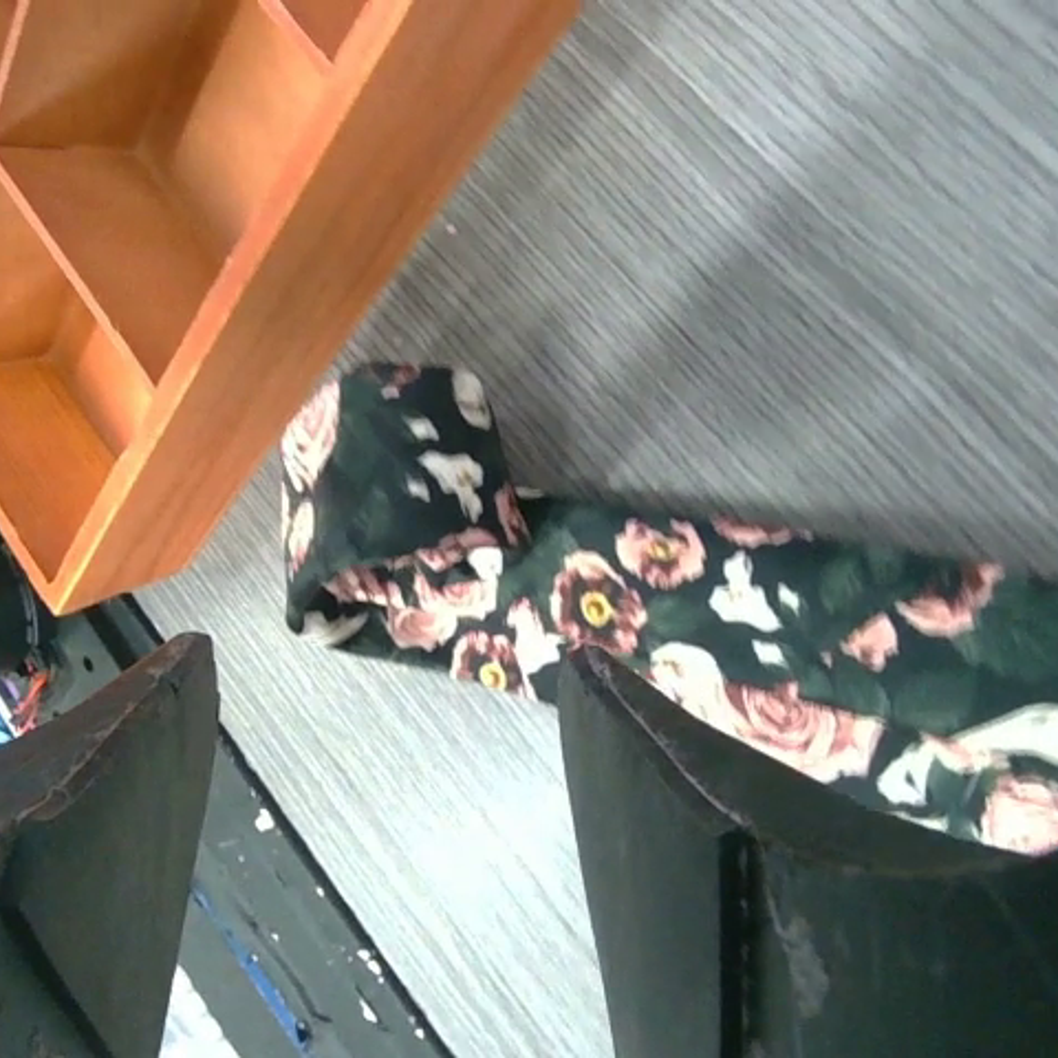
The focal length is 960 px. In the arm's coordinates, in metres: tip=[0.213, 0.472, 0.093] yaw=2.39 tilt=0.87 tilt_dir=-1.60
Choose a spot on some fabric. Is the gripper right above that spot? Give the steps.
Fabric: pixel (1017, 706)
Spot straight below the gripper: (588, 560)
Gap right in the picture ≈ 0.080 m
Gap up in the picture ≈ -0.010 m
Picture right, in the arm's axes = (cos(yaw), sin(yaw)) = (cos(2.39), sin(2.39)) = (-0.731, 0.683)
Picture up, in the arm's axes = (-sin(yaw), cos(yaw)) = (-0.683, -0.731)
Move = gap right × picture right + gap up × picture up = 0.080 × (-0.731, 0.683) + (-0.010) × (-0.683, -0.731) = (-0.052, 0.062) m
New position = tip + move = (0.213, 0.472) + (-0.052, 0.062) = (0.161, 0.534) m
Distance to move = √((-0.052)² + 0.062²) = 0.081 m
Lined up (within 0.02 m)? 0.081 ≥ 0.02, so no
